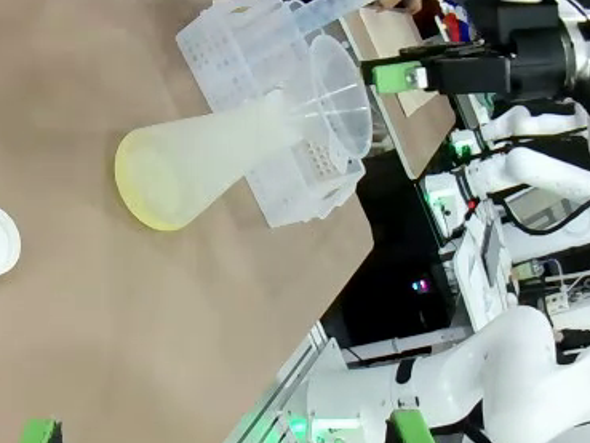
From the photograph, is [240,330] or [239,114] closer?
[239,114]

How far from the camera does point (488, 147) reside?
2666 millimetres

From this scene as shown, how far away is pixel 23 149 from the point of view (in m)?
0.430

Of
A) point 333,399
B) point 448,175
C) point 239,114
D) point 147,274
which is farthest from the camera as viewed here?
point 448,175

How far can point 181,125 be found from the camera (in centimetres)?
49.0

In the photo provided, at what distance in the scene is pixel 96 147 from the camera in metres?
0.505

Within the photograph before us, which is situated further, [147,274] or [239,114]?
[147,274]

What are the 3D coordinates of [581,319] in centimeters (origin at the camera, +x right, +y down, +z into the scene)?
(253.3, 79.8, 461.9)

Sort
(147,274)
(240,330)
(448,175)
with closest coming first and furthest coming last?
(147,274), (240,330), (448,175)

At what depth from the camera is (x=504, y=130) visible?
2.631 m

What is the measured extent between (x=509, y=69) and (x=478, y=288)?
68.87 inches

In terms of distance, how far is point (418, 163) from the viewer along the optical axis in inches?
76.41

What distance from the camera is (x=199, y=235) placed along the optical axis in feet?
1.952

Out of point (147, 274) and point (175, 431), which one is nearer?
point (175, 431)

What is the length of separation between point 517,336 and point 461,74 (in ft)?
1.543

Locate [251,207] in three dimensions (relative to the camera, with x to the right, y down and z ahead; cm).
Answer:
(-5.2, -1.8, 70.0)

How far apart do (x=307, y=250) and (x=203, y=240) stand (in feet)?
0.729

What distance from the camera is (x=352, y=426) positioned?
2.830ft

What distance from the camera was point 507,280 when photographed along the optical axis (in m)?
2.733

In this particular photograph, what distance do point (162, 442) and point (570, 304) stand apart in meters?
5.085

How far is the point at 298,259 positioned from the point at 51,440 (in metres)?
0.642

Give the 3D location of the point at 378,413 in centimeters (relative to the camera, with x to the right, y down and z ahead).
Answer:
(13.2, 29.1, 85.0)

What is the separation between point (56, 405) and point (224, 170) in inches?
9.33
